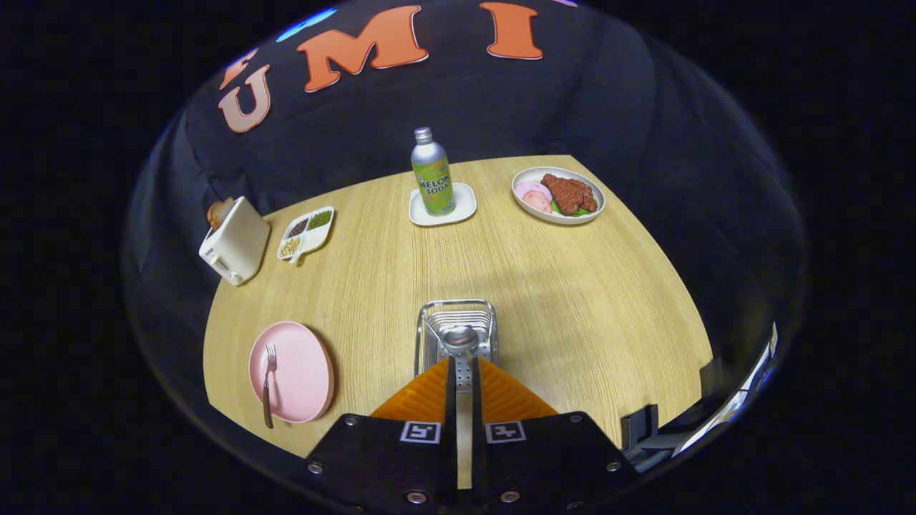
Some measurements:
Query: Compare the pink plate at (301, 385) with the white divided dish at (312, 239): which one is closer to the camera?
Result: the pink plate
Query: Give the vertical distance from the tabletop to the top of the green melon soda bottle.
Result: approximately 18.4 cm
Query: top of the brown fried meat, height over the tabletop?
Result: approximately 3.6 cm
